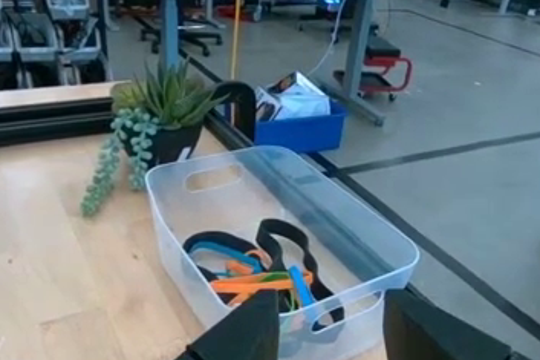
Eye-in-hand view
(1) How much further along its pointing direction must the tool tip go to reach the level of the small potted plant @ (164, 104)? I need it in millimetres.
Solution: 427 millimetres
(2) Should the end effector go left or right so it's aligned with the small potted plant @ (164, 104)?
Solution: left
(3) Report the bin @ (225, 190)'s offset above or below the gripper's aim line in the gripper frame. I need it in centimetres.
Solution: 8.0 centimetres down
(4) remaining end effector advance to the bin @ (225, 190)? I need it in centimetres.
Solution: 35.3 centimetres
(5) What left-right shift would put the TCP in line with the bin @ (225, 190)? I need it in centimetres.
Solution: 6.4 centimetres left
